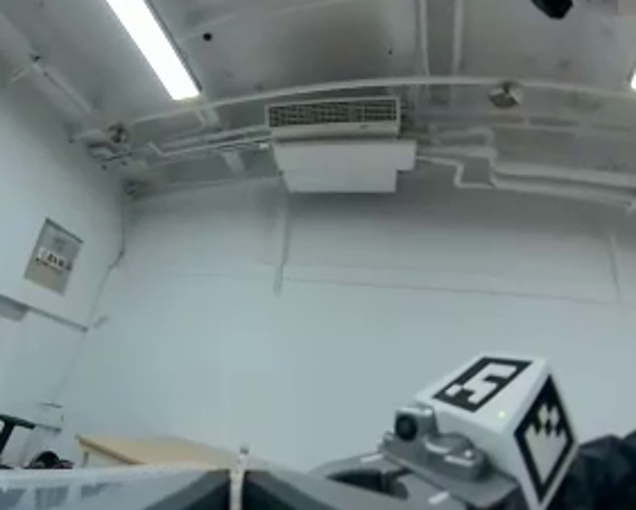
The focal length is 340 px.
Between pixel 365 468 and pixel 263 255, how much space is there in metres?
2.644

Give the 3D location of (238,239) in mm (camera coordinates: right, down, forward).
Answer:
(-676, -146, 2903)

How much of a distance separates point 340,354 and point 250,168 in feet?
6.112

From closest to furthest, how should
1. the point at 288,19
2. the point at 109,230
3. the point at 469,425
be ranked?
the point at 469,425 < the point at 288,19 < the point at 109,230

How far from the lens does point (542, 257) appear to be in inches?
97.67

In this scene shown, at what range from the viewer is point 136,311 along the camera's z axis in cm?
269.5

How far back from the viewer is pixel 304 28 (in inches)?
83.30

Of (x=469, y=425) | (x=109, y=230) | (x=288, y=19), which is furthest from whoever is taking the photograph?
(x=109, y=230)

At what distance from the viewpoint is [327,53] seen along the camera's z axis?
228.3 cm

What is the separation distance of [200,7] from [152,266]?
7.067 ft

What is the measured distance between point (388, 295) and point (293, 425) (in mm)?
1134

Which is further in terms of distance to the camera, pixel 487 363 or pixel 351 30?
pixel 351 30

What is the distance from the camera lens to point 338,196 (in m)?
2.958

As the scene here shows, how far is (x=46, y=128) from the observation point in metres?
2.200

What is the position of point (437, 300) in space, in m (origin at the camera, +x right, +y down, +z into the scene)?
(0.859, 0.308, 2.446)

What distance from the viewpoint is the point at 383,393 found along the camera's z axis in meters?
2.188

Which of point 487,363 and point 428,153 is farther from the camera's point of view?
point 428,153

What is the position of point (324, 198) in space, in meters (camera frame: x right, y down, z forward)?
(0.063, -0.484, 2.967)

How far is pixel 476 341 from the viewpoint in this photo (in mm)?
2278

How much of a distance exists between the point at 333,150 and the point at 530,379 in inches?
90.43

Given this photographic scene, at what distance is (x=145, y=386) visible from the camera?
2350 mm

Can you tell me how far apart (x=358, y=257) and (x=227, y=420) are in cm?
156.7

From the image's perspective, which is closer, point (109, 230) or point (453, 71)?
point (453, 71)
